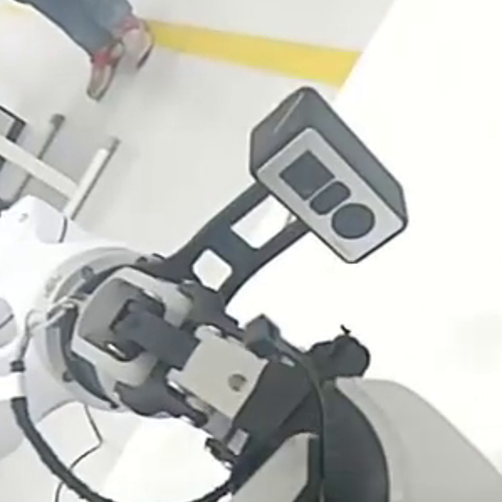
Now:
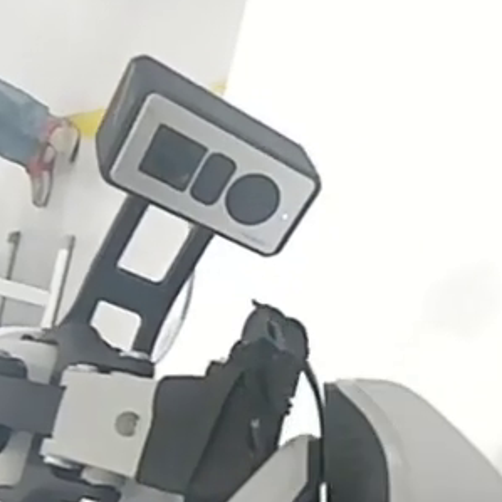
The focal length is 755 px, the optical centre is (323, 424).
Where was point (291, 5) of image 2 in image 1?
[417, 39]
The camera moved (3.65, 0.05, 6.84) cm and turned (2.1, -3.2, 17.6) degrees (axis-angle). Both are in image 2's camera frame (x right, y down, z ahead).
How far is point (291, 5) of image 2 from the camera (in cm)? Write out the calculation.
Match in image 1: (417, 39)
Lens distortion: too large to triangulate
Depth by eye: about 51.2 cm
